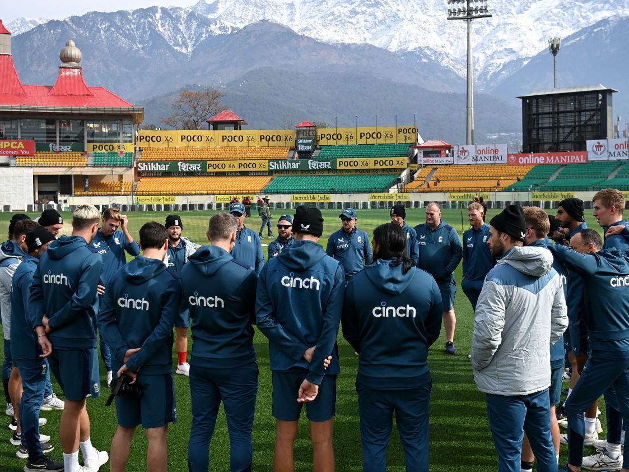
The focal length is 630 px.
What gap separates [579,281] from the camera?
5993mm

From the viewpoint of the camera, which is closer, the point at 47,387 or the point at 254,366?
the point at 254,366

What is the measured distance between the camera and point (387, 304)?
4.38m

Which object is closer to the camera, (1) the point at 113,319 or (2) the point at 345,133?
(1) the point at 113,319

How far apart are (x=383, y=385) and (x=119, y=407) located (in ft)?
6.88

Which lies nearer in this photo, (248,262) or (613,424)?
(613,424)

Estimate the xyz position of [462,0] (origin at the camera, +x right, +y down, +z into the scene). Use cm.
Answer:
(1503, -2378, 6293)

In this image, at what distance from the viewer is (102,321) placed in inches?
211

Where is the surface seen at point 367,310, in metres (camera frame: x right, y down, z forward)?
(0.37, 0.52, 4.45)

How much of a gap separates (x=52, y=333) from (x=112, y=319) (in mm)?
559

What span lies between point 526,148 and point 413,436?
61.4 metres

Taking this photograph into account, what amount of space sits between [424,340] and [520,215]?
1146mm

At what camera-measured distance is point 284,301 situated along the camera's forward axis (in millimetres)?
4578

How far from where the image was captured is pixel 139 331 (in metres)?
4.93

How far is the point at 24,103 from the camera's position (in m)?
62.6

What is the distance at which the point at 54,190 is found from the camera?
211 feet

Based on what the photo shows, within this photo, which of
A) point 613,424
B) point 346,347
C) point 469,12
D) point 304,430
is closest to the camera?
point 613,424

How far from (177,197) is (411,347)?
5843 cm

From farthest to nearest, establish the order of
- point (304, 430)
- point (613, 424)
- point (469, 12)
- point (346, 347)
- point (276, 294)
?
point (469, 12) > point (346, 347) > point (304, 430) > point (613, 424) > point (276, 294)

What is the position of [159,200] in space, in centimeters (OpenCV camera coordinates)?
(-1466, -339, 6029)

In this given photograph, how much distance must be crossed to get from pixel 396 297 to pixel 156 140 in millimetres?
73473

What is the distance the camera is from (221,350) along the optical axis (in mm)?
4756

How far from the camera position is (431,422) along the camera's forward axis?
679 cm
